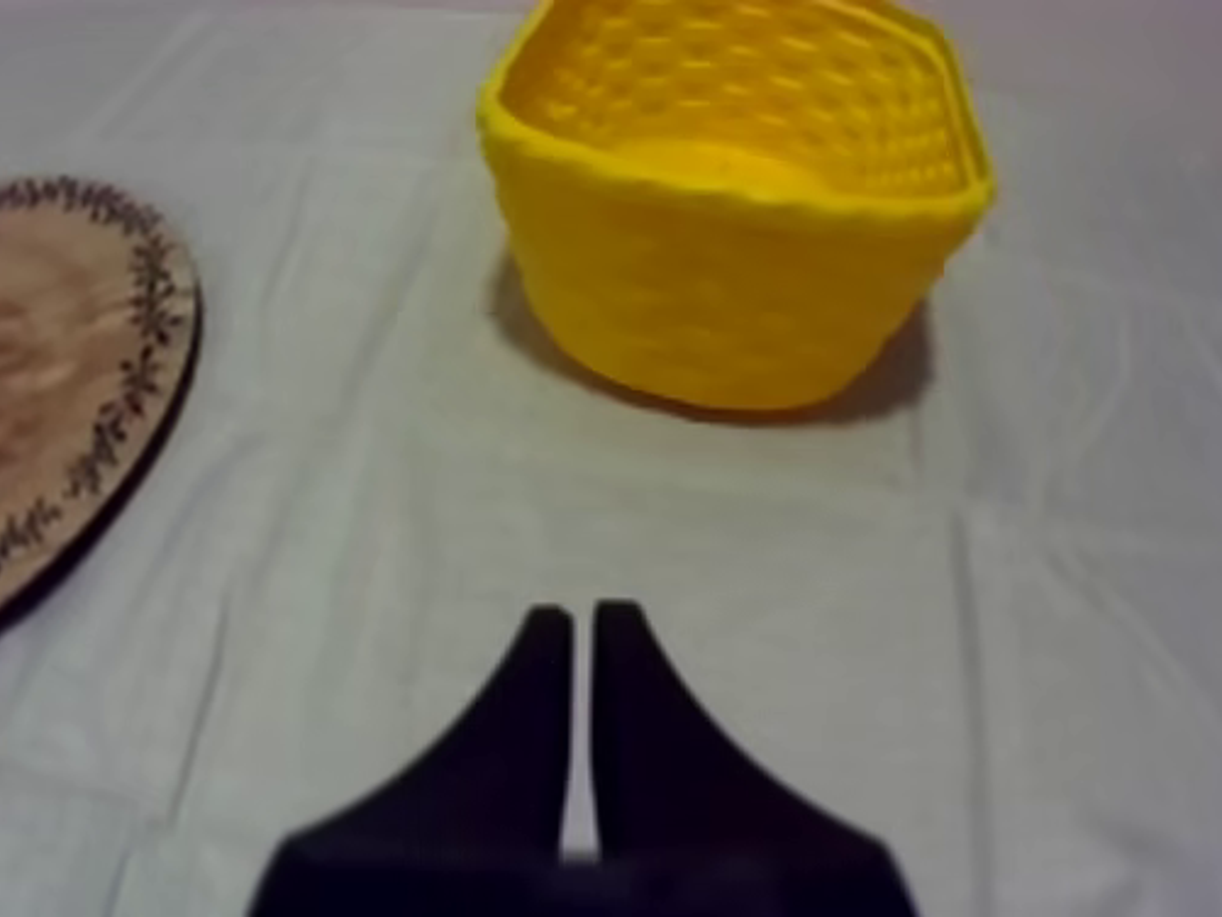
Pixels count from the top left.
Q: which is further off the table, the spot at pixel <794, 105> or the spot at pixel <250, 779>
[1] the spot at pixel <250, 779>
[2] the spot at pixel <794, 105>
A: 2
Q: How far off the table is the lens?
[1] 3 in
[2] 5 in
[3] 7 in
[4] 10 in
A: 4
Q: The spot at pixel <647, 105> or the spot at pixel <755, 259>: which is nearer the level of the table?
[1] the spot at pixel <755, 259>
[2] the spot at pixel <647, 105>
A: 2
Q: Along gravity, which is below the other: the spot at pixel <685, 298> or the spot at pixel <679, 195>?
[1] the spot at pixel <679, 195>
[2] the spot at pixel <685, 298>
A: 2
